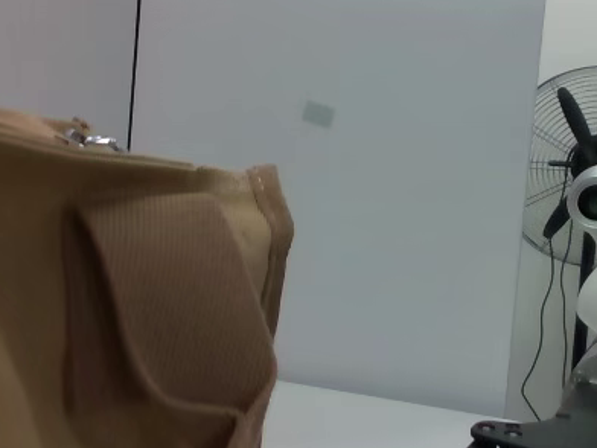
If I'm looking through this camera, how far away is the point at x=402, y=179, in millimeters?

864 mm

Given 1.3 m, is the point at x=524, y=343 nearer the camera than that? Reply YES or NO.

NO

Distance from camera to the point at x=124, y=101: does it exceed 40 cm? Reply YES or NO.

YES

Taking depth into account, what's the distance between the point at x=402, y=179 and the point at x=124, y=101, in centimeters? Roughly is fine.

29 cm

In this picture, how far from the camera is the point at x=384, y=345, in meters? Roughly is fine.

0.88 m

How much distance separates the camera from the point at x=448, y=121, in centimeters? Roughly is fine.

85 cm

